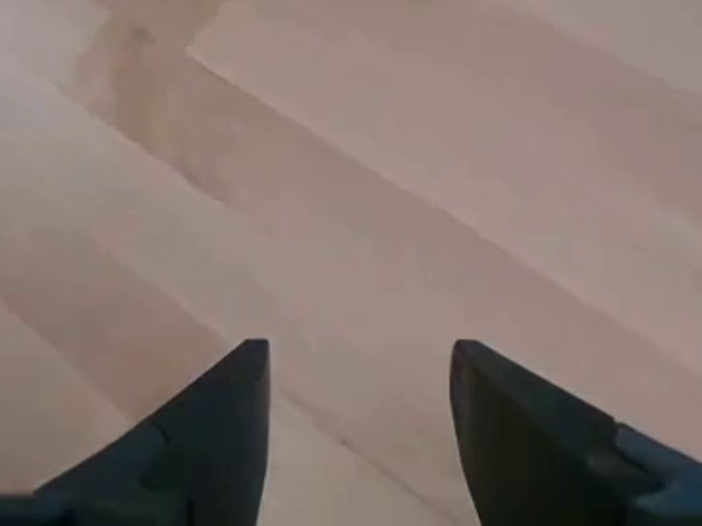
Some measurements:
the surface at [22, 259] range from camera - 27.2 cm
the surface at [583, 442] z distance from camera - 7.2 cm
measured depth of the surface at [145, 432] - 6.8 cm
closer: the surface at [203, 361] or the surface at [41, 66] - the surface at [203, 361]
